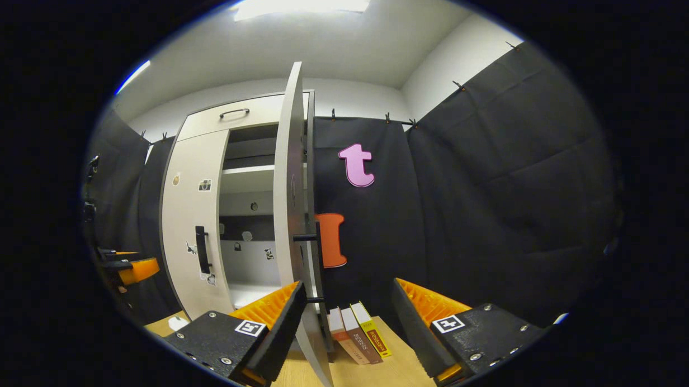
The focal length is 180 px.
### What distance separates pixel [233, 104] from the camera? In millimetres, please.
Maybe 480 millimetres.

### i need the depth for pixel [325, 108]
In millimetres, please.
Estimated at 1696 millimetres.

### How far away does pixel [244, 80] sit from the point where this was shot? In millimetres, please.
Depth: 1565 millimetres.

